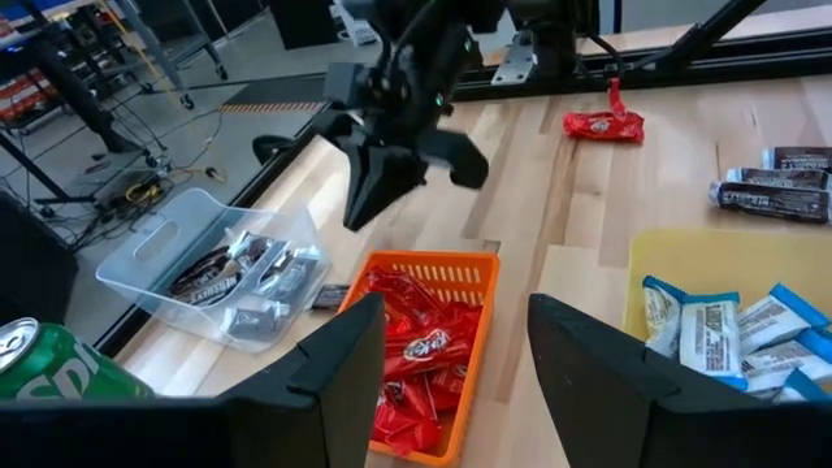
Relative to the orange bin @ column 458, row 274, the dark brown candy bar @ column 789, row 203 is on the right in the image.
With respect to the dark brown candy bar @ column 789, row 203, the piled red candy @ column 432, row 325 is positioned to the left in the frame.
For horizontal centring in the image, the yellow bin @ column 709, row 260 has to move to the left.
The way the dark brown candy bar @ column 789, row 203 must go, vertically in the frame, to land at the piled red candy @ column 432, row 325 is down.
